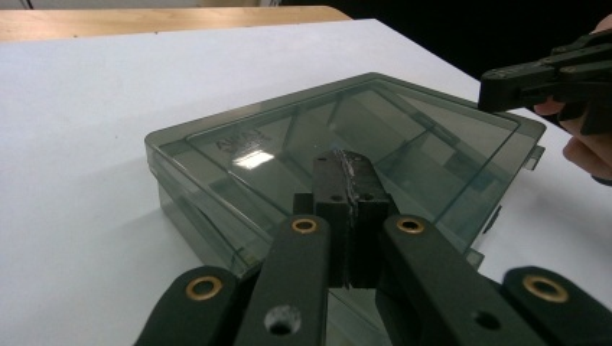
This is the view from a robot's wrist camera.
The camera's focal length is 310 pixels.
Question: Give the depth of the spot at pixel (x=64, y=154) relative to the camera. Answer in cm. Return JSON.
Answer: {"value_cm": 17.8}

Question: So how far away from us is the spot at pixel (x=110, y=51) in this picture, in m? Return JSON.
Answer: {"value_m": 0.261}

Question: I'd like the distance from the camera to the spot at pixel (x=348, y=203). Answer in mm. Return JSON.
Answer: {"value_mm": 82}

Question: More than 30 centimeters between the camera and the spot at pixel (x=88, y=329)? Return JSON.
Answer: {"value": false}

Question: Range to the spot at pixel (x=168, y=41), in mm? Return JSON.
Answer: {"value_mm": 298}

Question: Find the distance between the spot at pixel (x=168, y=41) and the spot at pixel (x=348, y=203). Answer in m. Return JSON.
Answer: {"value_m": 0.292}

